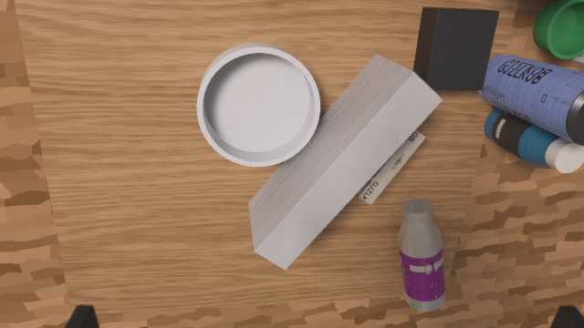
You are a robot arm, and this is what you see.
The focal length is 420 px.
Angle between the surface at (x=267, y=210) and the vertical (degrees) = 0
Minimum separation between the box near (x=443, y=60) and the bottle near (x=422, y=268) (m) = 0.127
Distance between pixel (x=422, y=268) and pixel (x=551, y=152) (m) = 0.179
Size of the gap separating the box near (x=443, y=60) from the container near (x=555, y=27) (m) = 0.061
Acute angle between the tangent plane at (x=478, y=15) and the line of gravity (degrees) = 88
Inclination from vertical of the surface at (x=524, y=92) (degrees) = 0
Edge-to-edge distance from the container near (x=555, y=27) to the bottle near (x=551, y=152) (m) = 0.057
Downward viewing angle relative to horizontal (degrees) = 65
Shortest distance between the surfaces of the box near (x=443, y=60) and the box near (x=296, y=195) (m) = 0.012
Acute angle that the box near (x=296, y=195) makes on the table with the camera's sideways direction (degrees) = 50
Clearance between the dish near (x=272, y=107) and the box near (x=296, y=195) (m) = 0.006
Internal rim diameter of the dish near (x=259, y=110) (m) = 0.102
